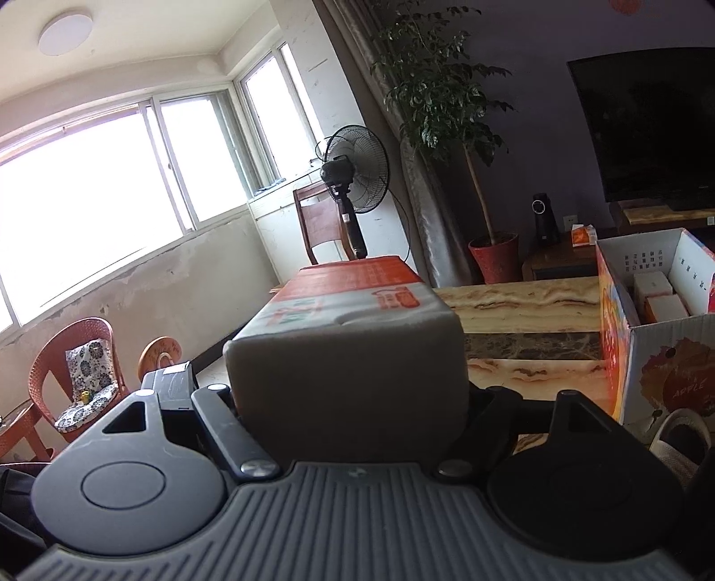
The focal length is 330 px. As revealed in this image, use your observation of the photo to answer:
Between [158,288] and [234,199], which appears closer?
[158,288]

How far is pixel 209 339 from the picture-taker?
2.438 metres

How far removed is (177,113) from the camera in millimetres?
2298

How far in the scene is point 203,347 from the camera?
238.8cm

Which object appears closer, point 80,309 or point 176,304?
point 80,309

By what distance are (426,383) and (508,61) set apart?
1871mm

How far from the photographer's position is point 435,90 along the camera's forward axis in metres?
1.123

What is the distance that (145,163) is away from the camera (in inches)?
83.52

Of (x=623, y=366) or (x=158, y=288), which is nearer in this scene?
(x=623, y=366)

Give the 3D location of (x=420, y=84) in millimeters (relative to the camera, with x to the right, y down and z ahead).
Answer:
(257, -867, 1206)

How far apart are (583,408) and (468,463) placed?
0.040 m

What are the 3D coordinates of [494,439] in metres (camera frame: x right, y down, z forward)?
(0.032, 0.036, 0.069)

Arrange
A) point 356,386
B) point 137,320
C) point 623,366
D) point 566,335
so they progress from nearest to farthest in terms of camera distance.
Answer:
point 356,386
point 623,366
point 566,335
point 137,320

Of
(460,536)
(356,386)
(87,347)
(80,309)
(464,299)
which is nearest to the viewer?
(460,536)

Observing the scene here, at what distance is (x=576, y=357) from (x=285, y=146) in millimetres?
2632

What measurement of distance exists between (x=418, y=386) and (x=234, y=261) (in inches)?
110.55

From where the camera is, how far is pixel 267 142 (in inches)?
105.53

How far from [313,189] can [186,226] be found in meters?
1.119

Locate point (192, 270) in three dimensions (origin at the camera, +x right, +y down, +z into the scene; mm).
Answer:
(-1305, -152, 2377)

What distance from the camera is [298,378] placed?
7.8cm

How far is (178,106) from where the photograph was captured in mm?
2305

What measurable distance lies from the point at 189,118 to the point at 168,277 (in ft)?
4.698

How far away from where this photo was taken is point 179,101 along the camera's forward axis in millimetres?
2309
